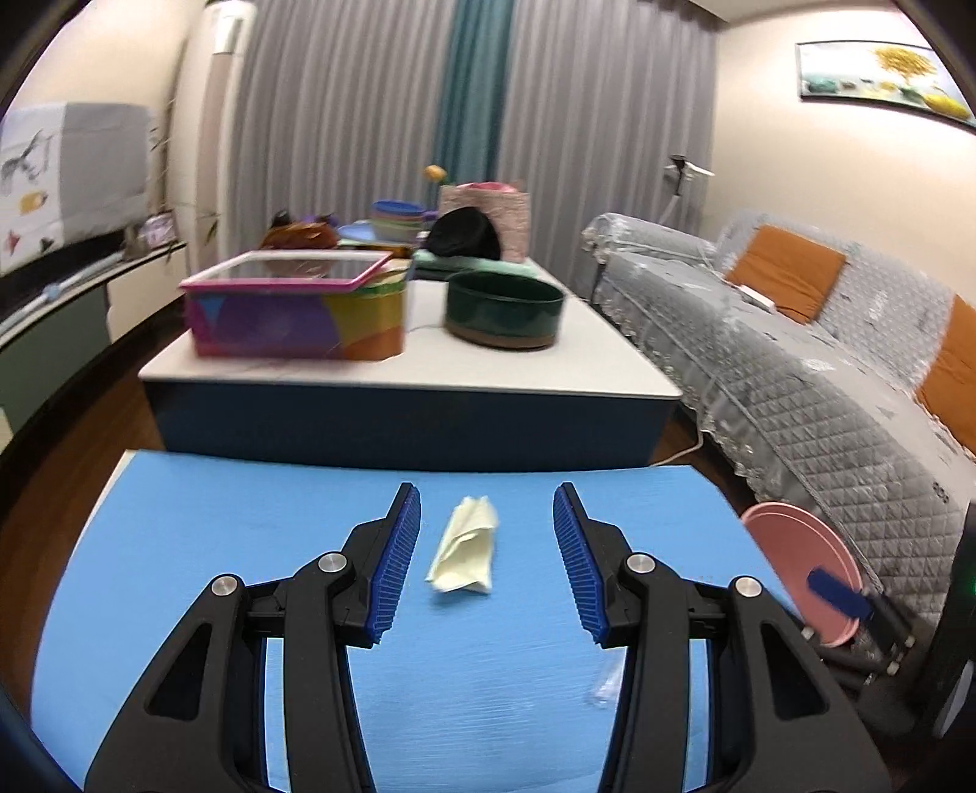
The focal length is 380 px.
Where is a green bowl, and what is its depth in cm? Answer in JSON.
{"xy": [504, 308], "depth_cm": 37.8}
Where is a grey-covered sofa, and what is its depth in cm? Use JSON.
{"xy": [793, 366], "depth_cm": 63.2}
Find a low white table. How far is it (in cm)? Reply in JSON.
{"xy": [391, 379], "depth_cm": 31.7}
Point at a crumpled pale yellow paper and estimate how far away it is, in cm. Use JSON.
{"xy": [462, 546], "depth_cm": 25.2}
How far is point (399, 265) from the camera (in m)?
0.39
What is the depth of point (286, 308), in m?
0.30
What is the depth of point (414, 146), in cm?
164.2
